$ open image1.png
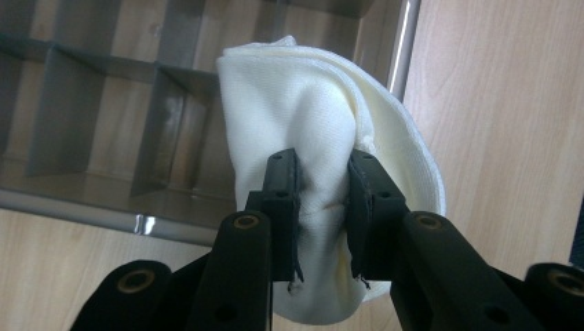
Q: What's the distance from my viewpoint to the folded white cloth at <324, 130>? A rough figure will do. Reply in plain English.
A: Roughly 10 cm.
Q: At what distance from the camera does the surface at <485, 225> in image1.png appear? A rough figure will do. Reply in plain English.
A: 21 cm from the camera.
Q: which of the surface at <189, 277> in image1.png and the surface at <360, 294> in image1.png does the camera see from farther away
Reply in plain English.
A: The surface at <360, 294> in image1.png is farther.
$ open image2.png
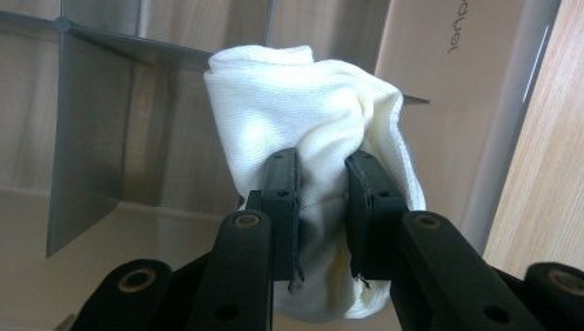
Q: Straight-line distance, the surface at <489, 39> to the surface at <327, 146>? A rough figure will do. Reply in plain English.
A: The distance is about 5 cm.
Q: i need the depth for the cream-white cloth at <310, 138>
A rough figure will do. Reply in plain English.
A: Roughly 10 cm from the viewpoint.
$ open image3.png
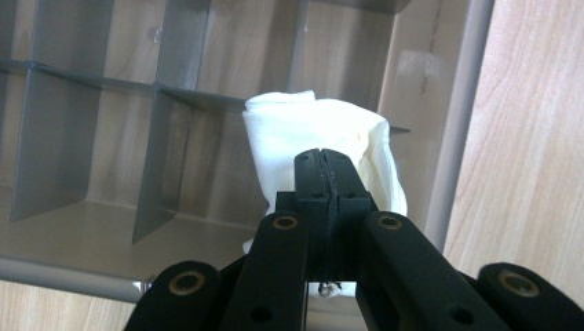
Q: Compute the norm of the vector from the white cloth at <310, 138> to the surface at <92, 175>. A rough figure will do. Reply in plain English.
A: It comes to 16 cm.
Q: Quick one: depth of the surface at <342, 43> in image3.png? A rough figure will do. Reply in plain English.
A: Roughly 18 cm.
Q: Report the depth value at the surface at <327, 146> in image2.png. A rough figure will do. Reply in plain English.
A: Its depth is about 10 cm.
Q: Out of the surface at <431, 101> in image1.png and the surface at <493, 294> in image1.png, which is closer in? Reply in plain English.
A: The surface at <493, 294> in image1.png, it seems.
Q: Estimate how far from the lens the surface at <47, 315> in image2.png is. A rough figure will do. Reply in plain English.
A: Approximately 8 cm.
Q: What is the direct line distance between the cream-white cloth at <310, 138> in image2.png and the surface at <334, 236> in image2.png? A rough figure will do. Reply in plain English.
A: roughly 3 cm
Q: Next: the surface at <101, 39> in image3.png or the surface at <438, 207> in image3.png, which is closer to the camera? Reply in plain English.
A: The surface at <438, 207> in image3.png, by the look of it.
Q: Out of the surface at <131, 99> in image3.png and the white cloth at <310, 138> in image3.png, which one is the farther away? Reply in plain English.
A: The surface at <131, 99> in image3.png, by depth.
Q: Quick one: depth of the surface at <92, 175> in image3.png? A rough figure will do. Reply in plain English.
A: Maybe 19 cm.
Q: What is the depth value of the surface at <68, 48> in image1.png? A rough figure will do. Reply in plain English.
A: 16 cm or so.
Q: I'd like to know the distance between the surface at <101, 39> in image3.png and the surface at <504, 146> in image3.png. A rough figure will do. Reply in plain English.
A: I get 26 cm.
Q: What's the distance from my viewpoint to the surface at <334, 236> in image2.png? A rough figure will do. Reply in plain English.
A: Close to 10 cm.
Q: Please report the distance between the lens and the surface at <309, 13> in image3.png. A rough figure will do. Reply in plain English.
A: I'd estimate 18 cm.
